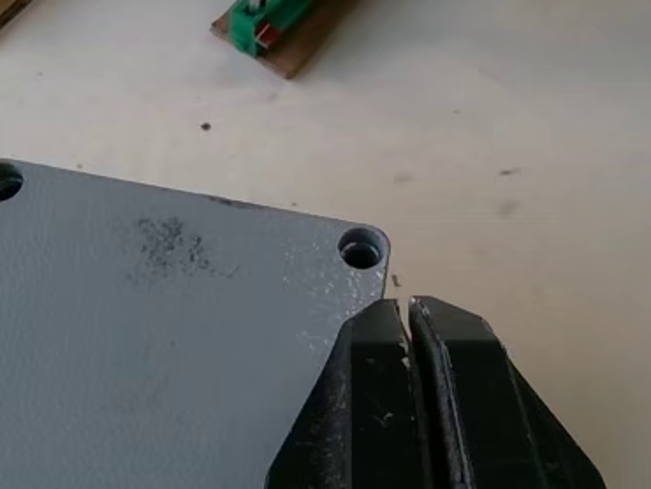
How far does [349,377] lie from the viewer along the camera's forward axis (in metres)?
0.077

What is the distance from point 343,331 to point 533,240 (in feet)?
0.329

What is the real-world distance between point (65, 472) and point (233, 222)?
0.043 meters

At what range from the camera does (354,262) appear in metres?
0.113

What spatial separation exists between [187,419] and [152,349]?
0.012 meters

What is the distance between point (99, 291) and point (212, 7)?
0.130 m

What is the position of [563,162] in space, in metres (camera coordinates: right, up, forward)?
(0.065, 0.022, 0.188)

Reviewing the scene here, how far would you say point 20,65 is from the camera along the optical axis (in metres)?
0.195

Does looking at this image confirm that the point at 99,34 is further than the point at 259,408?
Yes

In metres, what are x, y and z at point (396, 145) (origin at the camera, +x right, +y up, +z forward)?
(0.019, 0.027, 0.189)

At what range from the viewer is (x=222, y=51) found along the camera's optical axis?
0.659ft

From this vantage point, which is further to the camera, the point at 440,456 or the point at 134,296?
the point at 134,296

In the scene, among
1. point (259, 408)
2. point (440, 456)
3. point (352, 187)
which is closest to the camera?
point (440, 456)

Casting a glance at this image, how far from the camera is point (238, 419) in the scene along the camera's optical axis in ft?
0.310

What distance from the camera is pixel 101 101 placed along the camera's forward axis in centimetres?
19.2

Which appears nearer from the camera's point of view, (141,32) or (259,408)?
(259,408)

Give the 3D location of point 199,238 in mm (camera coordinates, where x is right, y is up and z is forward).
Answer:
(-19, 1, 108)

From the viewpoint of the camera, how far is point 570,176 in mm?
186

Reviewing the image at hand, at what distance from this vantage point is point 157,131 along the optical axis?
188 mm

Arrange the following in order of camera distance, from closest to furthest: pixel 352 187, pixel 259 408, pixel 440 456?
pixel 440 456, pixel 259 408, pixel 352 187

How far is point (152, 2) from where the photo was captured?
208mm

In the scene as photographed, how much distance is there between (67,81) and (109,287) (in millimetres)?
111

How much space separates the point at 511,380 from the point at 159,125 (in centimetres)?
14.1
